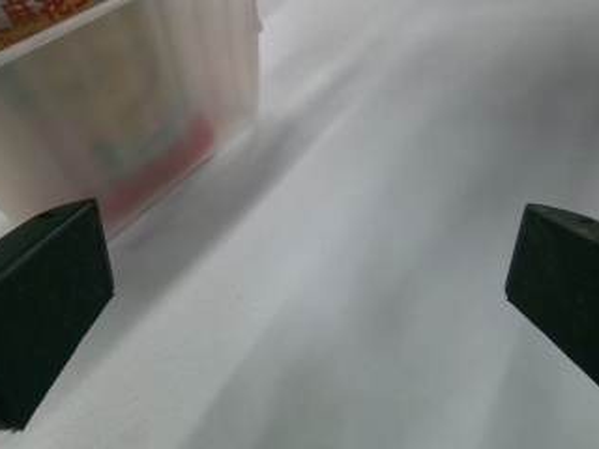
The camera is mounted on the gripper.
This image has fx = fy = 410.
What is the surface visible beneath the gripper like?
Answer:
It is a plain, smooth surface of white or pale grey with soft shadows across it.
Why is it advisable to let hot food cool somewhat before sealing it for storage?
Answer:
Sealing food while it is hot traps steam, which condenses into moisture that can make the food soggy and encourage spoilage.
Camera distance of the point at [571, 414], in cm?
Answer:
13.1 cm.
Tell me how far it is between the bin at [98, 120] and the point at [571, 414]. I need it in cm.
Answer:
I get 18.4 cm.
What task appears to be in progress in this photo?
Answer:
The task is not clear, as the gripper is open with nothing held between its jaws, although it may be moving near the container.
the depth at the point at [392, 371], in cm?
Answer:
It's 14.0 cm away.
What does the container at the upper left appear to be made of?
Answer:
Translucent plastic
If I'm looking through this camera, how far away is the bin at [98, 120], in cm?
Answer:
13.9 cm or so.
